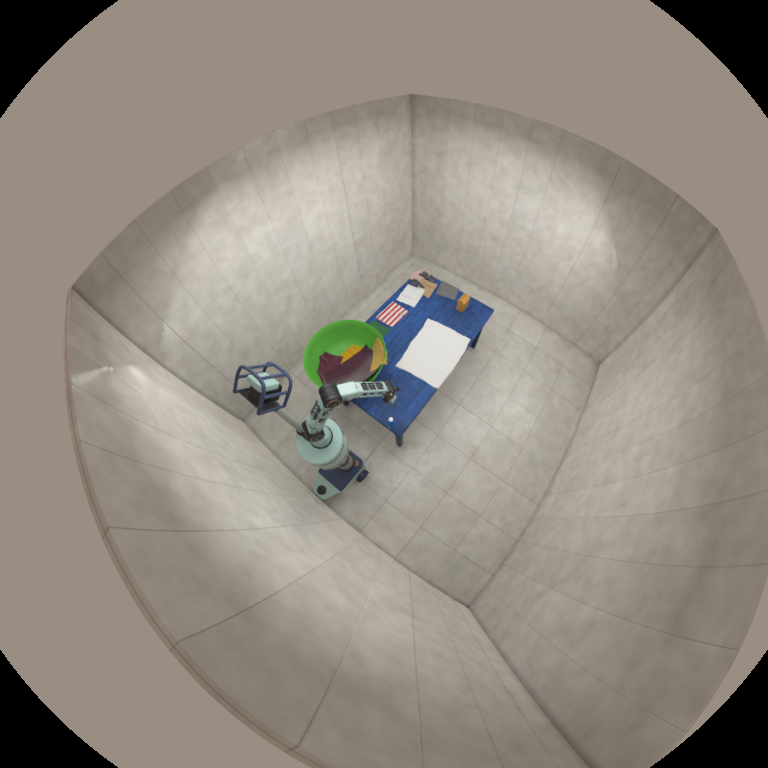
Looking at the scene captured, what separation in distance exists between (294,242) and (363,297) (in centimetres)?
166.8

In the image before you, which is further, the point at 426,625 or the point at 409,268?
the point at 409,268

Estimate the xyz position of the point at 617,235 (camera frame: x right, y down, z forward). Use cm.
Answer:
(234.6, -149.2, 185.1)

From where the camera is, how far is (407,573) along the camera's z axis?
225.4cm

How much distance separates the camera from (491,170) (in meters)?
2.287

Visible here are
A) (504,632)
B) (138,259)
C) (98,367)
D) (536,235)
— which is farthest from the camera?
(536,235)

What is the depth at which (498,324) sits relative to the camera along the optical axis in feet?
11.777

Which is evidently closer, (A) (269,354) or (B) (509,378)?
(A) (269,354)

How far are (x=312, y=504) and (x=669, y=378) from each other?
3.225 metres

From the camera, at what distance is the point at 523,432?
2.950 m

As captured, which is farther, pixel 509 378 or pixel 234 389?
pixel 509 378

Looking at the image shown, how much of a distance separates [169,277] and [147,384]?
2.733 ft

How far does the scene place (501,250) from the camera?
3109mm

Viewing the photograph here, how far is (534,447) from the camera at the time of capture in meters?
2.863

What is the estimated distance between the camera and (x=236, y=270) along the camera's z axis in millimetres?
2021

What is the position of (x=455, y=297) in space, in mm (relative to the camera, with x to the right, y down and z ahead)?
(774, -936, 2881)

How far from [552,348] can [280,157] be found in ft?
12.587

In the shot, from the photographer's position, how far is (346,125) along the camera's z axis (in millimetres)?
1799

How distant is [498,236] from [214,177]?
310.2cm

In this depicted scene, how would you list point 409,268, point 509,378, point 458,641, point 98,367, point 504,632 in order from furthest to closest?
1. point 409,268
2. point 509,378
3. point 504,632
4. point 458,641
5. point 98,367

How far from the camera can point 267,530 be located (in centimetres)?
112.9

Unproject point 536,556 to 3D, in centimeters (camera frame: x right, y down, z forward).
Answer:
(133.6, 151.1, 188.9)

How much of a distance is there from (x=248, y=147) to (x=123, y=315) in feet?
4.930
